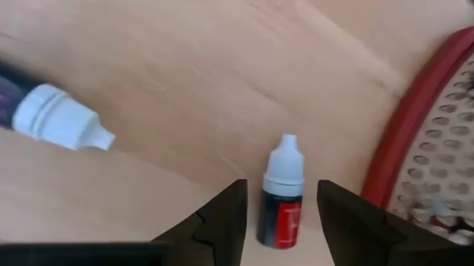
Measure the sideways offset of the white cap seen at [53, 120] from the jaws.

left: 7.7 cm

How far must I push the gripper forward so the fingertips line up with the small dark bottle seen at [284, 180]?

0.8 cm

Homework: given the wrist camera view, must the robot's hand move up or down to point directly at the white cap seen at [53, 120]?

up

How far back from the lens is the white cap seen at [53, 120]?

8.4 cm

